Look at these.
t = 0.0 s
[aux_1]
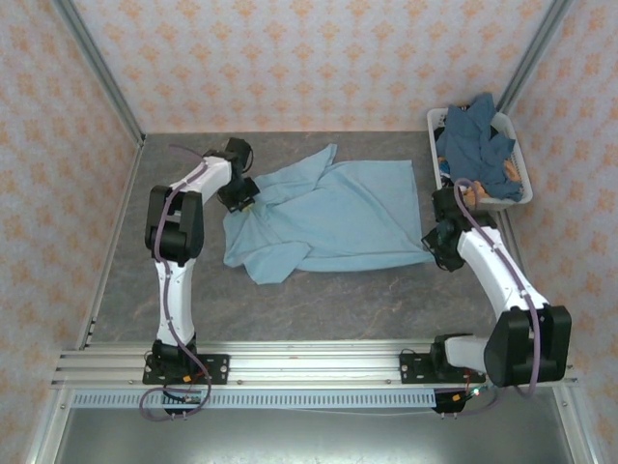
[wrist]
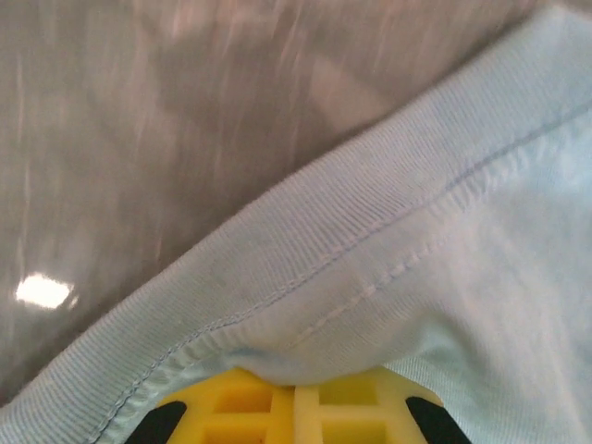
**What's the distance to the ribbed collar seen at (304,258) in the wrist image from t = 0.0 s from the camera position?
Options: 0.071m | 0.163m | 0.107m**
0.071m

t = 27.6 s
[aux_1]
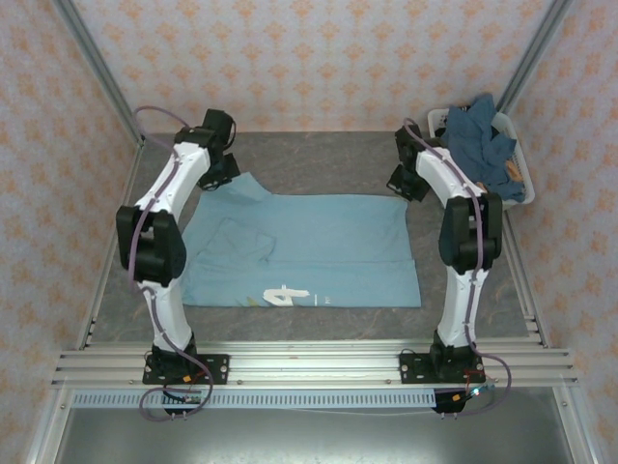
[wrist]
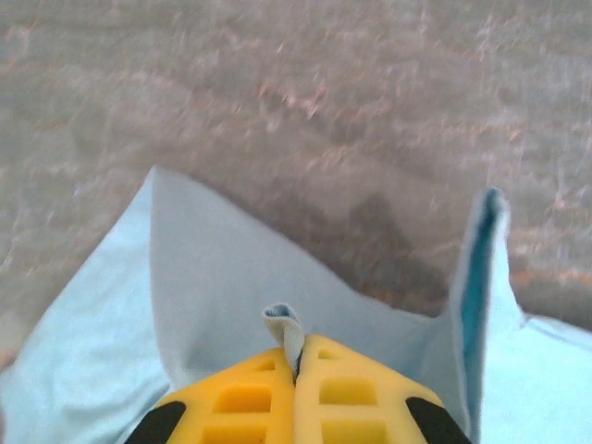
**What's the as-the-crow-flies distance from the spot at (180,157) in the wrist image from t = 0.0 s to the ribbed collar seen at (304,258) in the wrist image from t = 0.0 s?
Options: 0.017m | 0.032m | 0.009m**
0.032m

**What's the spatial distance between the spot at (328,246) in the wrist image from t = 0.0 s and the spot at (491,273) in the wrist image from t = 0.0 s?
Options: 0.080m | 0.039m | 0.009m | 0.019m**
0.039m

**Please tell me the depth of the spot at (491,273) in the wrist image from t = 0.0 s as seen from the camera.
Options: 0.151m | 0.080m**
0.080m

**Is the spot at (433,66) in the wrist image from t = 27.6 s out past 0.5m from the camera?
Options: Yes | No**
No

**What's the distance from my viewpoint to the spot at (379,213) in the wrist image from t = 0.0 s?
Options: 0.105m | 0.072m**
0.072m

